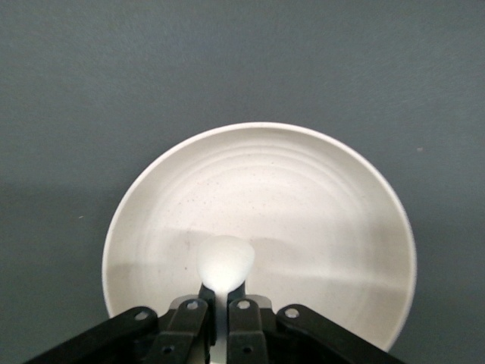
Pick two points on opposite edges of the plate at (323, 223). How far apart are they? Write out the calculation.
Real size ≈ 18.7 cm
Opposite edges: (117, 209), (414, 246)
Size in pixels = √((414 − 117)² + (246 − 209)²) = 299 px
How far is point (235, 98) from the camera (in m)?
0.195
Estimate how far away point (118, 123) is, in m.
0.197
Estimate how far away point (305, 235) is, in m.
0.208
